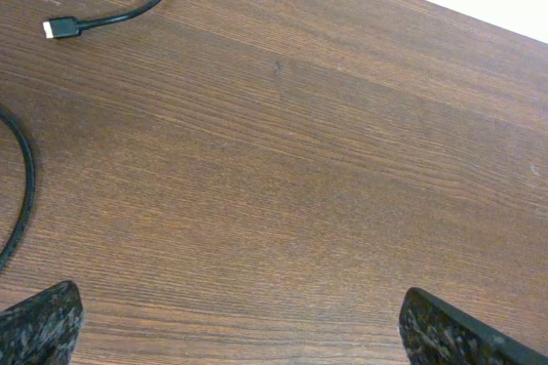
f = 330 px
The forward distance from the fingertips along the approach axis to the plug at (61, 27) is two hundred twenty-seven millimetres.
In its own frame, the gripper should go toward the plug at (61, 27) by one hundred fifty-three millimetres left and seventy millimetres up.
